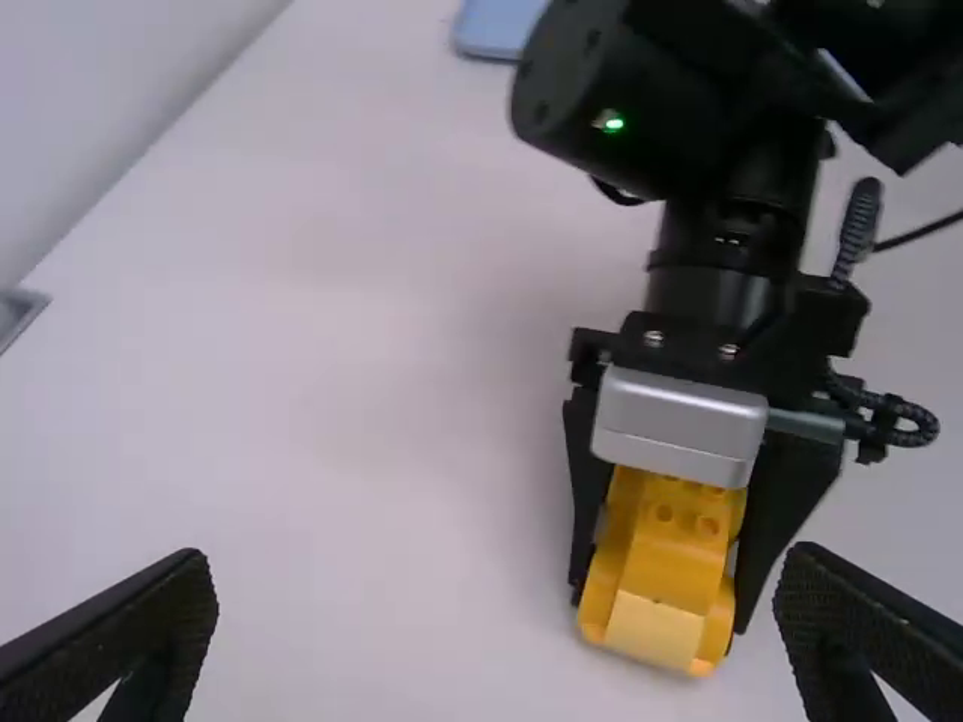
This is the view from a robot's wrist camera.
the yellow taxi @ [661, 560] left-right offset (m; count right as positive): +0.061
the yellow taxi @ [661, 560] distance from lens (m): 0.216
